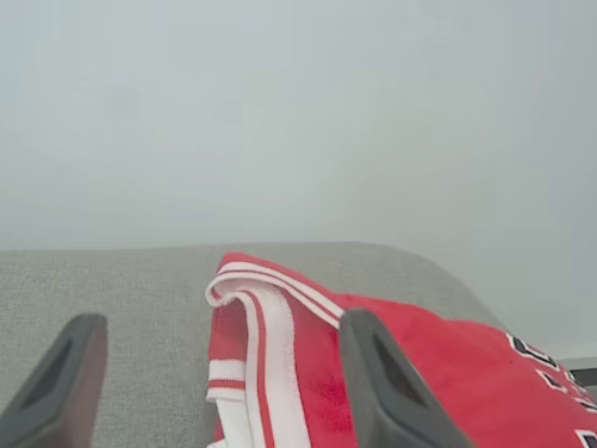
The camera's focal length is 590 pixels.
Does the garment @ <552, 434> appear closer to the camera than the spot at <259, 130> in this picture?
yes
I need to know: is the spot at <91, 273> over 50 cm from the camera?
no
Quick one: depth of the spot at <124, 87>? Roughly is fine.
about 51 cm
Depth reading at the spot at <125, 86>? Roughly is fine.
about 51 cm
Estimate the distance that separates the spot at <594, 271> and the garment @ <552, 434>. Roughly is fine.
about 61 cm
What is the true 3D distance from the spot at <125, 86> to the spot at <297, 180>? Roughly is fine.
about 18 cm
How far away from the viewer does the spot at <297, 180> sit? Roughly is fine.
about 59 cm
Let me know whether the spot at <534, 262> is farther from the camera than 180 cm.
no
